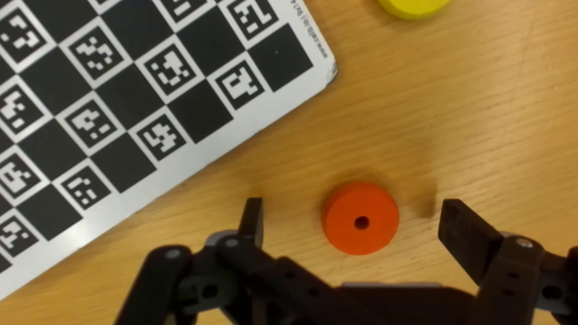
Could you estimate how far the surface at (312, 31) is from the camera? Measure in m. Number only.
0.134
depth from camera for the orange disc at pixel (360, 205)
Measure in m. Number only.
0.156
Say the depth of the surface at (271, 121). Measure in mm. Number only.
142
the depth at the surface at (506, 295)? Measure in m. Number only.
0.084
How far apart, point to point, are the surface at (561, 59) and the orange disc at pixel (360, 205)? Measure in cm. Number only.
10.9
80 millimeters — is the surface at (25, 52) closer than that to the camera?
no
